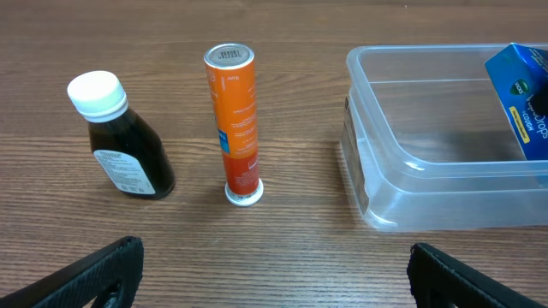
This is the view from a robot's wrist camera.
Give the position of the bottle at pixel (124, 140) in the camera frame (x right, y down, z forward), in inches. (-4.2, -0.4, 7.6)
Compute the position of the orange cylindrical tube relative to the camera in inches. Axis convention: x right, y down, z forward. (-1.0, -2.0, 5.9)
